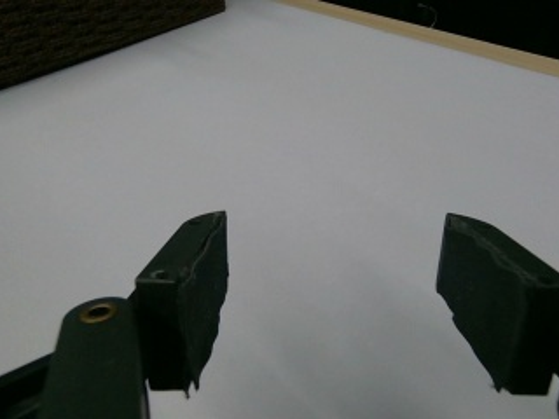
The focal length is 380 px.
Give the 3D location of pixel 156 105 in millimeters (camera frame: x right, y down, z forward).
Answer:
(-109, -92, 341)

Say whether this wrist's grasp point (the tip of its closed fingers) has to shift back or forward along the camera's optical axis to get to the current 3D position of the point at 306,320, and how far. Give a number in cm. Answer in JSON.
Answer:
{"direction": "forward", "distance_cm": 7.6}

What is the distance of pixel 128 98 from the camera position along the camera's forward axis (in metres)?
0.351

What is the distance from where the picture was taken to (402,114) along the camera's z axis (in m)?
0.310

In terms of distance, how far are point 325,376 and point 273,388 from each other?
0.024m

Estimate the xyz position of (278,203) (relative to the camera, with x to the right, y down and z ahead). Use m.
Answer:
(0.000, -0.004, 0.246)

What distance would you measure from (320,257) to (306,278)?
0.016 meters

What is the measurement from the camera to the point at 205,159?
28.3 centimetres

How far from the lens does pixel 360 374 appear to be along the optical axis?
16.7cm

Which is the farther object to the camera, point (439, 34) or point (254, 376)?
point (439, 34)

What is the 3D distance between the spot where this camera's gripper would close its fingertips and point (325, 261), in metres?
0.103

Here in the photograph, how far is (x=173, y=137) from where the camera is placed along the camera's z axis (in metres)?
0.305

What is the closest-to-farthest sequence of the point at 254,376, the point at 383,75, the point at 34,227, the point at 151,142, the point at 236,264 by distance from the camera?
the point at 254,376, the point at 236,264, the point at 34,227, the point at 151,142, the point at 383,75

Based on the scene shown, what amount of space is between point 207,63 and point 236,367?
318mm

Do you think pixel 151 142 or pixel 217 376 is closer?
pixel 217 376

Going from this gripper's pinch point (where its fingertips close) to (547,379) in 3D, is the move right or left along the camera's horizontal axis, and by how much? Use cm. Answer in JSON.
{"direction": "right", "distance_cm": 3.7}

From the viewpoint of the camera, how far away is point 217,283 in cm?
9.0

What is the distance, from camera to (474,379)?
161 millimetres

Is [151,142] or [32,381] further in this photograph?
[151,142]

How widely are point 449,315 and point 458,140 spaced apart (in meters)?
0.152

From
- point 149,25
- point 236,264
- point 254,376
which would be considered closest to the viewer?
point 254,376

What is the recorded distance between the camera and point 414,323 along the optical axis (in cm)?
18.2

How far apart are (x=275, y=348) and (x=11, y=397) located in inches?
5.02

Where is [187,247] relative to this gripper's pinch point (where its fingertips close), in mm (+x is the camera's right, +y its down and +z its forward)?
(-33, 2, -30)

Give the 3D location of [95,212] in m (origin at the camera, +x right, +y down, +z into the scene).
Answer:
(-0.119, 0.002, 0.250)

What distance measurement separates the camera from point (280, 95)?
342mm

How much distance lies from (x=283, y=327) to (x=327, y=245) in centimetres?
5.6
